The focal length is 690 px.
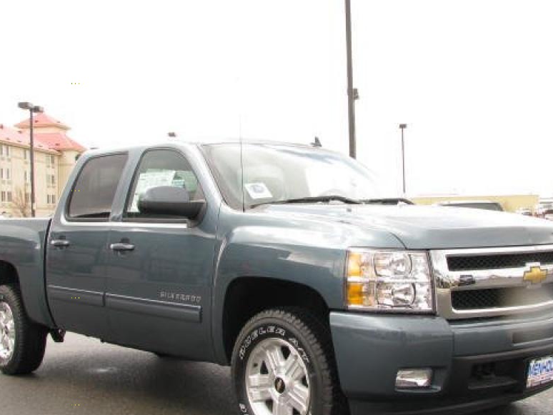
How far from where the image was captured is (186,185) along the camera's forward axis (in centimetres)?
471

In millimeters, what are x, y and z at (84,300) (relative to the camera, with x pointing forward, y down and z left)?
(5173, 688, 1420)

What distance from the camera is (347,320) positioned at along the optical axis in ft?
11.3

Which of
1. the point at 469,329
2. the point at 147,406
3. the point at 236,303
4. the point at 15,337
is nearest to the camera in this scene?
the point at 469,329

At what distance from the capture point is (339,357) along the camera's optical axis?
3.46 meters

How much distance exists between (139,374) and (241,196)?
97.9 inches

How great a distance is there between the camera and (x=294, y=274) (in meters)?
3.72

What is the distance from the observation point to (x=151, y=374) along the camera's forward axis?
20.0 feet

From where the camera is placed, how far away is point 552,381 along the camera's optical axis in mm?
3860

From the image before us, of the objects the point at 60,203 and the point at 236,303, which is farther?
the point at 60,203

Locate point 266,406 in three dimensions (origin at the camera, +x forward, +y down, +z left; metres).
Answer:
(3.96, 1.14, 0.05)

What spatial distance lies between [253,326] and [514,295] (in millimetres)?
1443

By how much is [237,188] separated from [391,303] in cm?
148

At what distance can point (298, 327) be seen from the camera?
3705mm

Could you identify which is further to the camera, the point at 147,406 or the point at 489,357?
the point at 147,406

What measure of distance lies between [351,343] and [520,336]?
2.91 ft

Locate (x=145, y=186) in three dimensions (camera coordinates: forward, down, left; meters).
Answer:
(5.04, -0.15, 0.95)

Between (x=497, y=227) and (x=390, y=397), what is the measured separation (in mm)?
1085

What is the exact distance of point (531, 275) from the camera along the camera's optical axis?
3.69 m

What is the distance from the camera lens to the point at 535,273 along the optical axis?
12.2 feet

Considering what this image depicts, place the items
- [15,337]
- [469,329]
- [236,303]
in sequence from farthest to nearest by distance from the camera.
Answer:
[15,337] → [236,303] → [469,329]

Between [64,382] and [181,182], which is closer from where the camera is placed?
[181,182]

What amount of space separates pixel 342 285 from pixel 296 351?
0.50m
